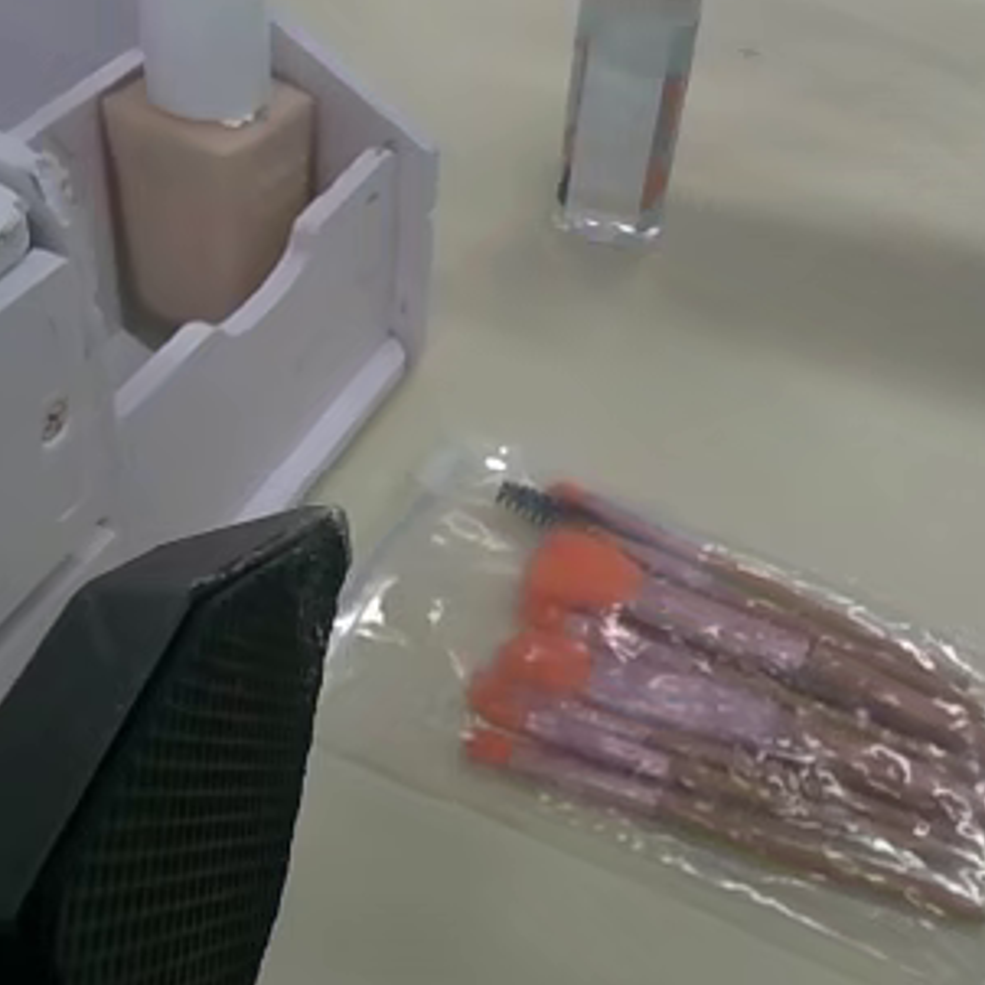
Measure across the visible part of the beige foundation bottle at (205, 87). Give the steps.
Actual size ≈ 3.3 cm
Edges: (107, 100), (275, 78)
Apparent size = √((275 - 107)² + (100 - 78)²) = 169 px
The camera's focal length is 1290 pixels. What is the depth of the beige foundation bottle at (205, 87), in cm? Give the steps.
Distance = focal length × actual size / apparent size = 1290 × 3.3 / 169 = 25.2 cm
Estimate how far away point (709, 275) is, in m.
0.370
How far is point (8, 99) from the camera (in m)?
0.293
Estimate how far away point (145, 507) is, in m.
0.230
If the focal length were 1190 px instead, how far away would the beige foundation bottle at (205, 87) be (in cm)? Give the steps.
Distance = focal length × actual size / apparent size = 1190 × 3.3 / 169 = 23.2 cm
